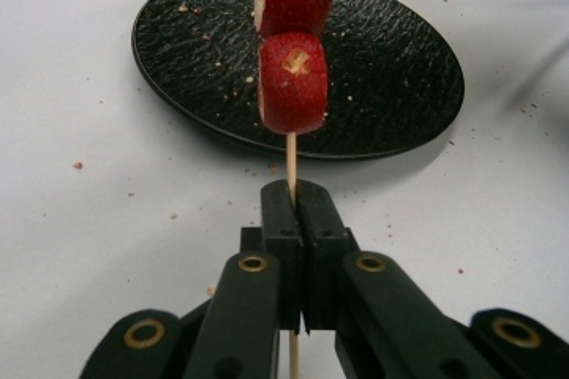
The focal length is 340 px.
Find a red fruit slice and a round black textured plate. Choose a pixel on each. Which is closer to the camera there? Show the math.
Red fruit slice: at (291, 59), depth ≈ 8.8 cm
Round black textured plate: at (394, 68), depth ≈ 22.9 cm
Compare the depths: 8.8 < 22.9
Closer: red fruit slice
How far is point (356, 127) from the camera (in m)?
0.187
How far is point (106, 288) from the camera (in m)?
0.136
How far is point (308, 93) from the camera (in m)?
0.090
